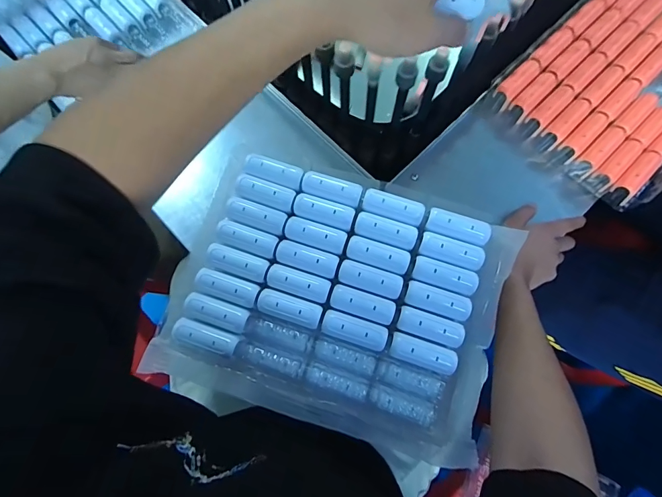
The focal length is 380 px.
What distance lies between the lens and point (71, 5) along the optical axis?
0.638 m

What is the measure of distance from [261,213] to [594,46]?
594 mm

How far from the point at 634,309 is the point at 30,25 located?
1162 millimetres

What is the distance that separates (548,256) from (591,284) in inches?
12.52

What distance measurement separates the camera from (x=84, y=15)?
2.093 ft

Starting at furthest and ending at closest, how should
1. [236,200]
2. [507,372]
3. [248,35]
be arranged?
1. [236,200]
2. [507,372]
3. [248,35]

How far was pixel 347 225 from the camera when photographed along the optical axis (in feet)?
1.526

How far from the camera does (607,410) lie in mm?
1135

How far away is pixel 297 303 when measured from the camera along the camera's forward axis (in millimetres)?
445

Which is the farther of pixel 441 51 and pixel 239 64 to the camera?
pixel 441 51

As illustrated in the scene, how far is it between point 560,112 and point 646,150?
13.4 cm

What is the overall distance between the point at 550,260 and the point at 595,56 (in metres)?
0.348

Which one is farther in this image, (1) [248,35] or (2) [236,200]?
(2) [236,200]

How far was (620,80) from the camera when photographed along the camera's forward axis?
582 mm

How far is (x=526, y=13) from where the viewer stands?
48.3cm

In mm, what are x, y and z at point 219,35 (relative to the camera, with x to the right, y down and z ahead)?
(-71, -134, 237)

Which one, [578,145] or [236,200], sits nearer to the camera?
[236,200]

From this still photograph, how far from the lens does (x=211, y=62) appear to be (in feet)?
0.800

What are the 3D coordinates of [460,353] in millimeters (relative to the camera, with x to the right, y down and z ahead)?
(150, 122, 435)

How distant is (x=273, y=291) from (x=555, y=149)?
48.0cm

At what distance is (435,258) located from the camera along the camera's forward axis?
450mm

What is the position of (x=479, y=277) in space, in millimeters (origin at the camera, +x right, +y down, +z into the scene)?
(177, 34, 448)

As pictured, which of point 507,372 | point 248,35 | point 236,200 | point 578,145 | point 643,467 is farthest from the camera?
point 643,467
